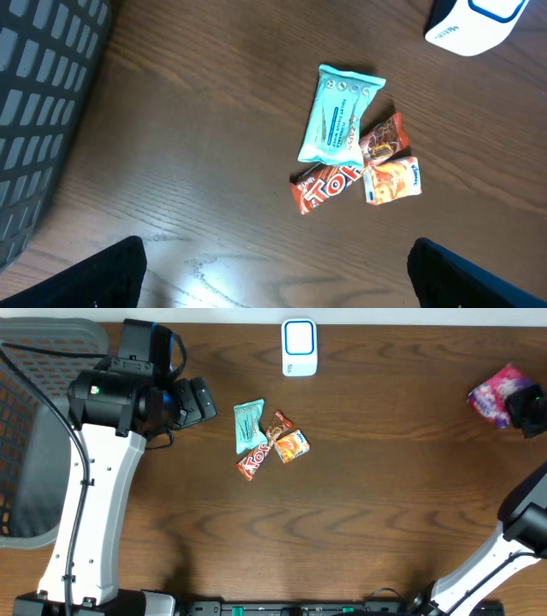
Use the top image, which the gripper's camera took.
Robot, how far forward along the tool axis is the small brown wrapper near (382,140) from your fingertips?
=> Approx. 10.5 in
Side offset from my fingertips to the teal packet near (337,114)?
=> 3.1 in right
Is my end effector aligned on the red bar near (329,187) inside 2 in? (Y/N)
=> N
depth of the orange packet near (393,180)
=> Approx. 14.6 in
Is the small brown wrapper near (382,140) located at the right of the gripper, in this picture? (Y/N)
=> Y
Lateral offset, tool tip to the orange packet near (393,180)?
=> 6.3 in right
